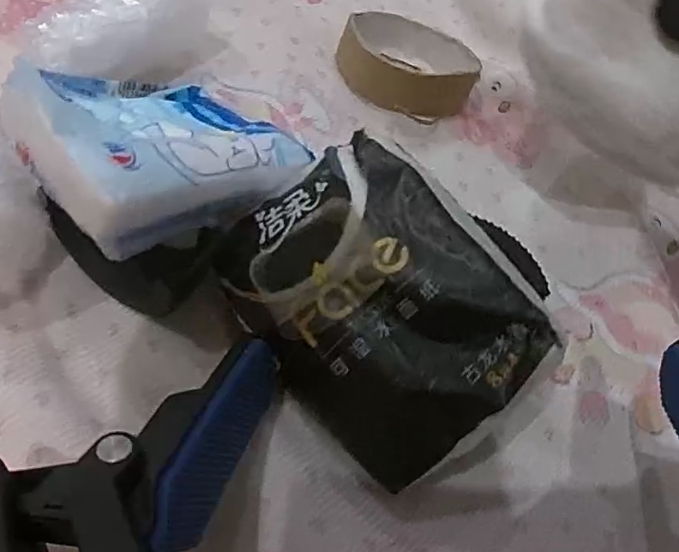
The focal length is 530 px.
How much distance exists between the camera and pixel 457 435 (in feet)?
0.341

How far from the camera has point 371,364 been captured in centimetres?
10.7

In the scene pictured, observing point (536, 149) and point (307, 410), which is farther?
point (536, 149)

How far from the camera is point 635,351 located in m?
0.136

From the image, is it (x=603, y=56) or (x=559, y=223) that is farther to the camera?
(x=559, y=223)

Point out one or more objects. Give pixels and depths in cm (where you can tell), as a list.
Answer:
- brown cardboard tape ring (404, 66)
- blue-and-white tissue pack (153, 142): 10.0 cm
- black tissue pack (401, 315): 10.7 cm

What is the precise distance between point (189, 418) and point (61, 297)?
5.6 centimetres

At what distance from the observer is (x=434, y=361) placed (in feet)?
0.346

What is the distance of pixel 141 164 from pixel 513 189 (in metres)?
0.128

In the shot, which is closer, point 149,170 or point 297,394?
point 149,170

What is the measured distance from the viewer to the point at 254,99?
0.556 feet

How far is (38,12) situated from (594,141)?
0.209 meters

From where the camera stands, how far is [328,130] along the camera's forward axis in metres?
0.170

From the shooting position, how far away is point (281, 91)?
174mm

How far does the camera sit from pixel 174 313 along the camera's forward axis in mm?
128

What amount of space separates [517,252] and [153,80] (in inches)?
4.91

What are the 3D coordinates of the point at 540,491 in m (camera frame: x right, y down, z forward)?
(0.048, 0.058, 0.122)

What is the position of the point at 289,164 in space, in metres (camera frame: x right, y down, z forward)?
(-0.013, -0.027, 0.129)
